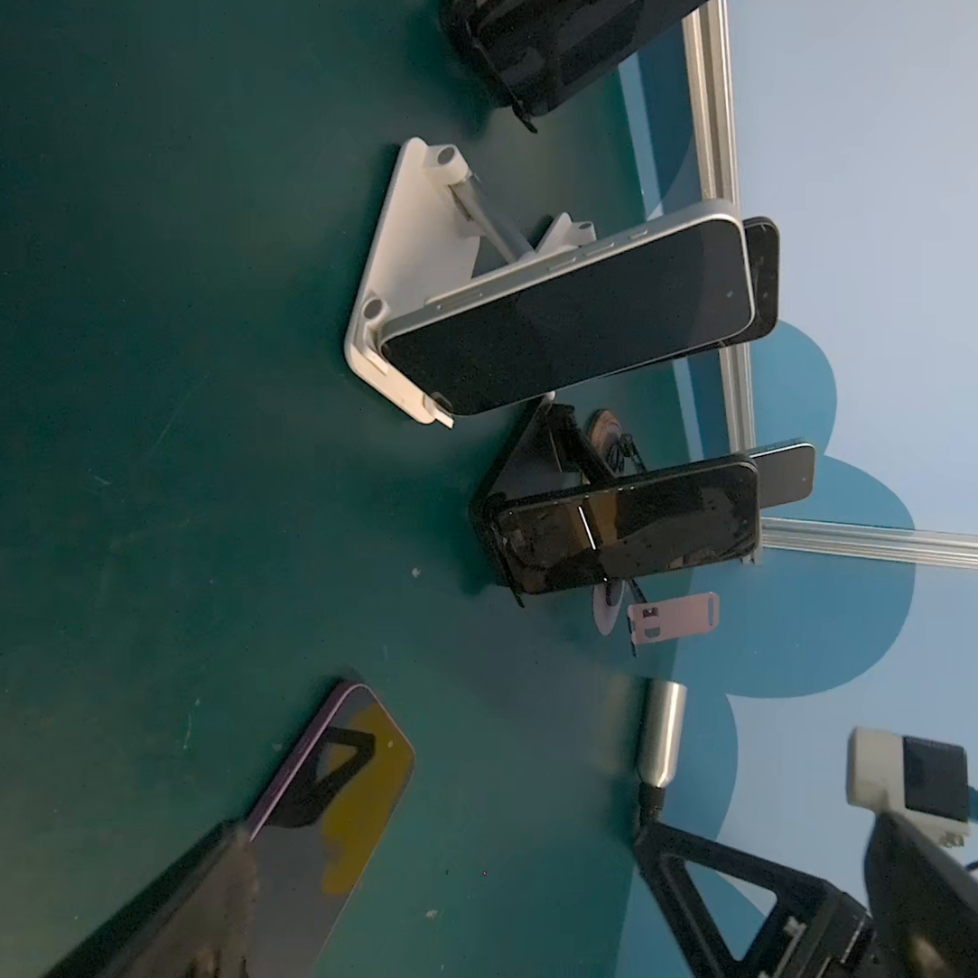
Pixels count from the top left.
In this photo, the way the phone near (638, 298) must go, left or right, to reach the white folding stand near (439, 212) is left.
The vertical direction in the image that takes the gripper toward the white folding stand near (439, 212) is up.
